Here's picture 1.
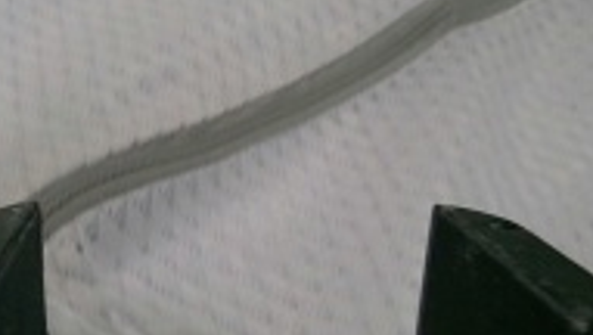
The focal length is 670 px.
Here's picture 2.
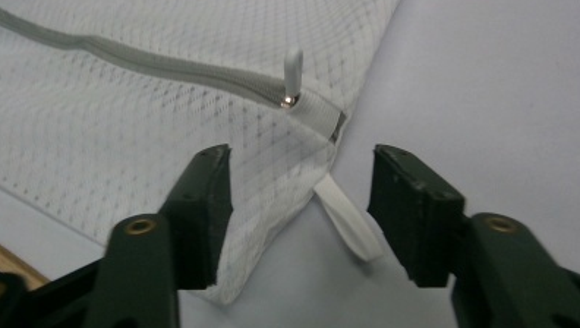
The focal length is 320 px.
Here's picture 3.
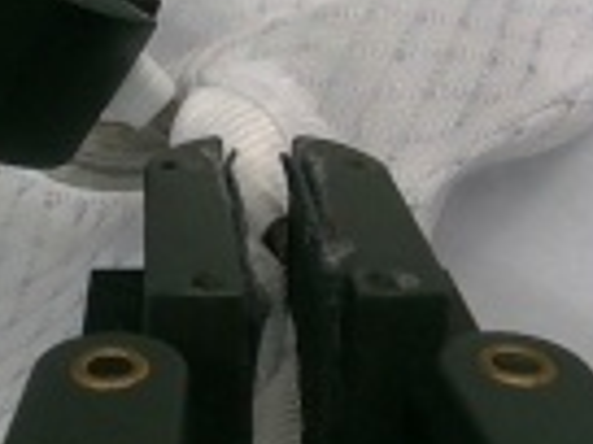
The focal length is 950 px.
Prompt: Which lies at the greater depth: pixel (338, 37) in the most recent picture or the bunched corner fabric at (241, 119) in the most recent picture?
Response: It's pixel (338, 37) in the most recent picture.

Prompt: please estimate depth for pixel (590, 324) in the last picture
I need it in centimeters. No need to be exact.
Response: It's 15 cm away.

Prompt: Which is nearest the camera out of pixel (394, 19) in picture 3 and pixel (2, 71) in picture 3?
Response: Pixel (2, 71) in picture 3 is in front.

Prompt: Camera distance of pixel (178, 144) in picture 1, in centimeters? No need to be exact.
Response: Depth: 17 cm.

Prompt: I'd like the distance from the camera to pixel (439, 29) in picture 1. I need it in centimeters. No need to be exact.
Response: Pixel (439, 29) in picture 1 sits about 24 cm away.

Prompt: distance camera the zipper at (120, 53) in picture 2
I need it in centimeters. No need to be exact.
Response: Its depth is about 18 cm.

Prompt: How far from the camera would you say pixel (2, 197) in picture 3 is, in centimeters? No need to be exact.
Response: I'd say 16 cm.

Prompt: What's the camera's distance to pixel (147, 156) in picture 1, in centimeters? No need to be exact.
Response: Roughly 17 cm from the viewpoint.

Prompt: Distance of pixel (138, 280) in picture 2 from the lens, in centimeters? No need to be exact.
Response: It's about 6 cm away.

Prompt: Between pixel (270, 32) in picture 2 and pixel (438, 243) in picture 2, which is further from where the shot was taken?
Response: Pixel (270, 32) in picture 2, I'd say.

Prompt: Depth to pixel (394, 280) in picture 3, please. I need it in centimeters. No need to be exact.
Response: 8 cm from the camera.

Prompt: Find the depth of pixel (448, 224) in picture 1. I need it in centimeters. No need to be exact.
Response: Its depth is about 10 cm.

